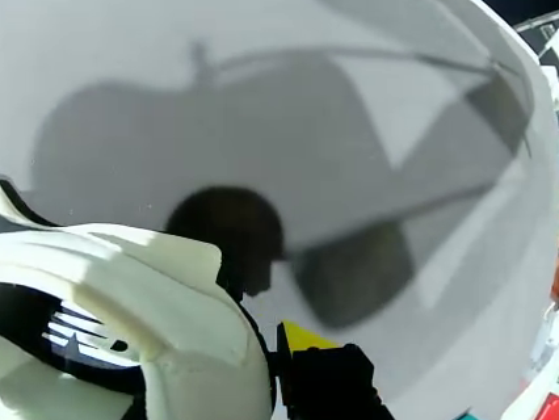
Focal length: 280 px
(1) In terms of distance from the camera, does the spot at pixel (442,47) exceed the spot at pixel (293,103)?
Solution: Yep.
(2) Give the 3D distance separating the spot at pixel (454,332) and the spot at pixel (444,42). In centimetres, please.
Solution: 30.2
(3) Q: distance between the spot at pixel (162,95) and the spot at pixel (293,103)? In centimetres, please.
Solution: 8.2
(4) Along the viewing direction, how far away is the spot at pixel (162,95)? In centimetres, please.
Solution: 14.6
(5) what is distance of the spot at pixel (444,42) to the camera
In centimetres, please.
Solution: 21.1
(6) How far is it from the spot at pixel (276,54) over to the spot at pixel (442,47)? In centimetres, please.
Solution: 18.5
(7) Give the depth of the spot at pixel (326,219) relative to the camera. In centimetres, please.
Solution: 17.9
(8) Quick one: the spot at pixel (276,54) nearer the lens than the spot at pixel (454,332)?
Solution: Yep.
